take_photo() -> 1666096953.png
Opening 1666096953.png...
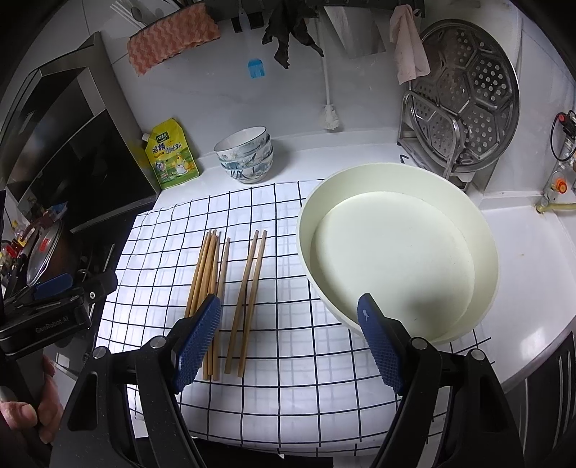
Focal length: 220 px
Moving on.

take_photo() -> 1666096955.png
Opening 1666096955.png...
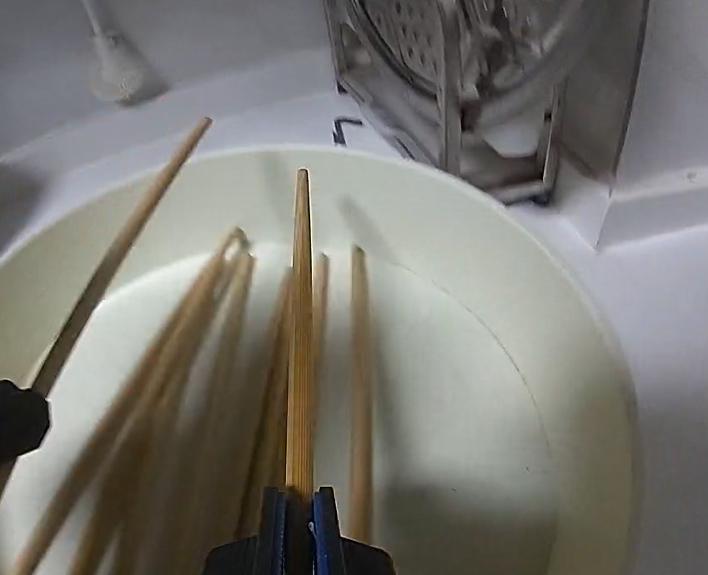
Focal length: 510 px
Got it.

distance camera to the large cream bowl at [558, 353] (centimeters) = 18.1
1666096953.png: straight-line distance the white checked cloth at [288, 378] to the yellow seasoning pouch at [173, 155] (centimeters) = 56.0
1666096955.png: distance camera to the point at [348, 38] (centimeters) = 42.2
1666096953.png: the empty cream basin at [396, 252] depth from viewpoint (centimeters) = 29.3
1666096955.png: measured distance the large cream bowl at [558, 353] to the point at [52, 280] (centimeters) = 24.1
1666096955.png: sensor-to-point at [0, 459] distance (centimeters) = 10.5
